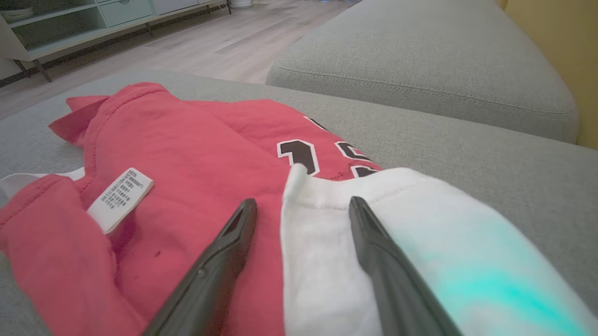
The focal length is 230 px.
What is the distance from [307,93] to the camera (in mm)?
293

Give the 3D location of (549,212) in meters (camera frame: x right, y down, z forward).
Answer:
(0.150, 0.015, 0.132)

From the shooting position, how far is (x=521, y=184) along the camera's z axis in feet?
0.493

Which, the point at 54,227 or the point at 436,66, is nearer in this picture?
the point at 54,227

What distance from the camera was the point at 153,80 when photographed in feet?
1.084

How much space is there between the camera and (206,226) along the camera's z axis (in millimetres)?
95

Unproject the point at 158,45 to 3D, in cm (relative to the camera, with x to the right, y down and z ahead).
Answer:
(-113.7, -114.2, 180.9)

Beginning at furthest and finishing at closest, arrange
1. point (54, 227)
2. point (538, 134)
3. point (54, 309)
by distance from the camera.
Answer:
point (538, 134) > point (54, 227) > point (54, 309)

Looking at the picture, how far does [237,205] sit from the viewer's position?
0.344ft

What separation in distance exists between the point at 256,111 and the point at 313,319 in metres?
0.158

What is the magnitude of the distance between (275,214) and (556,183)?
0.642 feet

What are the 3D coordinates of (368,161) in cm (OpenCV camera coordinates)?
(4.2, -1.5, 14.1)

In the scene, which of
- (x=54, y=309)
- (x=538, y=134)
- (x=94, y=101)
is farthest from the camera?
(x=538, y=134)

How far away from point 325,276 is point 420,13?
73.8 cm

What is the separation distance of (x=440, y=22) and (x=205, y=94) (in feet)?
1.844

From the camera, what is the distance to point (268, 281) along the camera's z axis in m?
0.083

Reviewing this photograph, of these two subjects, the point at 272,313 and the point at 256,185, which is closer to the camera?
the point at 272,313

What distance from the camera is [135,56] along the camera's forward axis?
164.0 centimetres

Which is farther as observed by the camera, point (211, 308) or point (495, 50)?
point (495, 50)

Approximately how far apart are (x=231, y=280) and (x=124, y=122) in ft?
0.478

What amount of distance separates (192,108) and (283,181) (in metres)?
0.111

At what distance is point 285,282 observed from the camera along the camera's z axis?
0.082 meters

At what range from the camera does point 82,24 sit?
1534 mm
